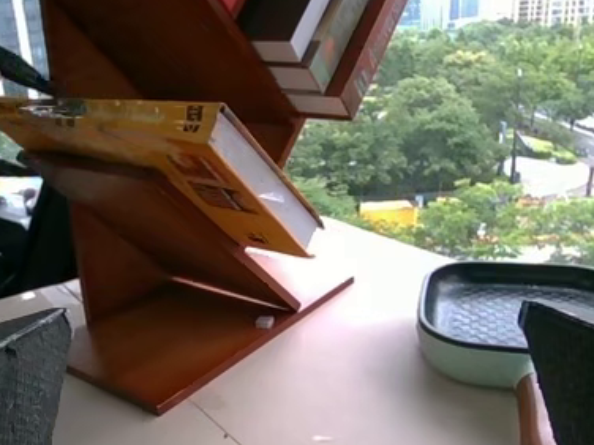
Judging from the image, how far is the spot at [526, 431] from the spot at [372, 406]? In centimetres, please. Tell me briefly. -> The 3D distance between the spot at [526, 431] and the spot at [372, 406] comes to 12.5 cm.
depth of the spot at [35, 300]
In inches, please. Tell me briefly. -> From the lens, the spot at [35, 300] is about 26.9 in away.
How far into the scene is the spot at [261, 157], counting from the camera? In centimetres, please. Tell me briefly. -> The spot at [261, 157] appears at a camera distance of 41.4 cm.
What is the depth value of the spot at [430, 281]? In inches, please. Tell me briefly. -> The spot at [430, 281] lies at roughly 23.1 in from the camera.
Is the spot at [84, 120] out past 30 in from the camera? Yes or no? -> No.
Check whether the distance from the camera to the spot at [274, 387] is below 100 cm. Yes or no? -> Yes.
